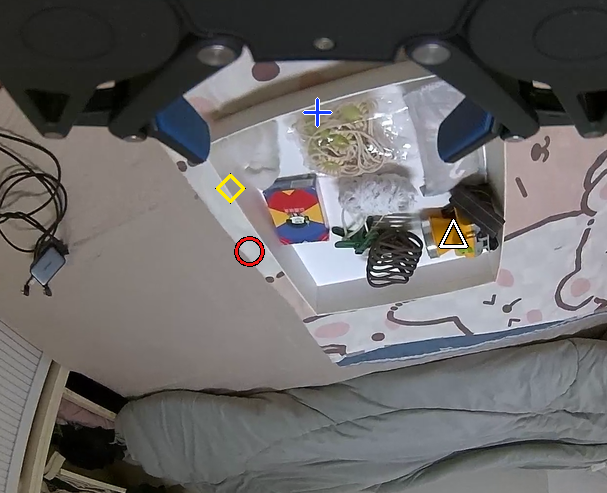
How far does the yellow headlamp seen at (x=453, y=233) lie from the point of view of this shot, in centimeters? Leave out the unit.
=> 40.0
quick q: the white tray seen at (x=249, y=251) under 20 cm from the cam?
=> No.
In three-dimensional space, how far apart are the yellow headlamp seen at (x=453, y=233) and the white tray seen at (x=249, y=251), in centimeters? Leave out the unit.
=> 25.4
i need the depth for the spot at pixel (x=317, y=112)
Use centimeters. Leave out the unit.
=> 32.1
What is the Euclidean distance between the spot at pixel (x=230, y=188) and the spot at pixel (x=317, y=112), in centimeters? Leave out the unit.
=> 11.4
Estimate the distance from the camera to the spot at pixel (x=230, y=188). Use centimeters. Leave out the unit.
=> 36.0
